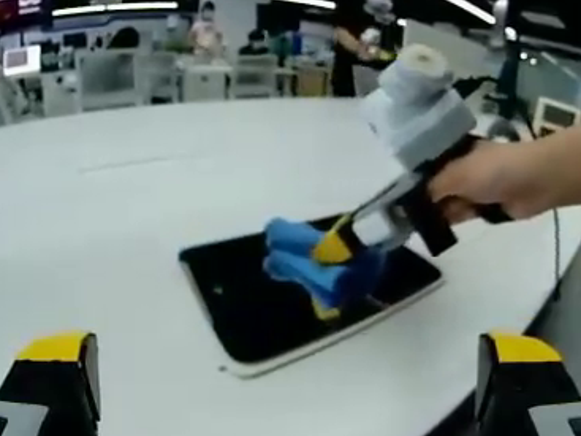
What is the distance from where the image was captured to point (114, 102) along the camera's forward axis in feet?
6.228

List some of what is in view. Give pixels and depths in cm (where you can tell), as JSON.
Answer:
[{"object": "counter", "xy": [40, 229], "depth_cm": 34.0}, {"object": "mirror", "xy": [254, 300]}]

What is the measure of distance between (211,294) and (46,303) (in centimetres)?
15.7

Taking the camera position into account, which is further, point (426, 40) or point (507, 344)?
point (426, 40)

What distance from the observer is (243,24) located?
14.302ft

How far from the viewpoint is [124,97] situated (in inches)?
75.40

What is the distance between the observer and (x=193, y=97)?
2.776 metres

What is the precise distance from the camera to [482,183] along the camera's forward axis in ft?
0.664

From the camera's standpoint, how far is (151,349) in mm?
225

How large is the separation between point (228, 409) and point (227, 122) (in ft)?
2.610

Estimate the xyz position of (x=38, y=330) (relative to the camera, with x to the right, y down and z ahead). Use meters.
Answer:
(-0.206, 0.099, 0.211)

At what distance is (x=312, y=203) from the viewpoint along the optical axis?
468 millimetres

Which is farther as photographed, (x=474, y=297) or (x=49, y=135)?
(x=49, y=135)

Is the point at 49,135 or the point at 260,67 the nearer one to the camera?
the point at 49,135

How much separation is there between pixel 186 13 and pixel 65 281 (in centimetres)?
521.1

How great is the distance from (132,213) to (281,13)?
4.550 meters

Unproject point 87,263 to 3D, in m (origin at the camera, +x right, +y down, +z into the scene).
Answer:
(-0.207, 0.052, 0.300)

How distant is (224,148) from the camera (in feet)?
2.198
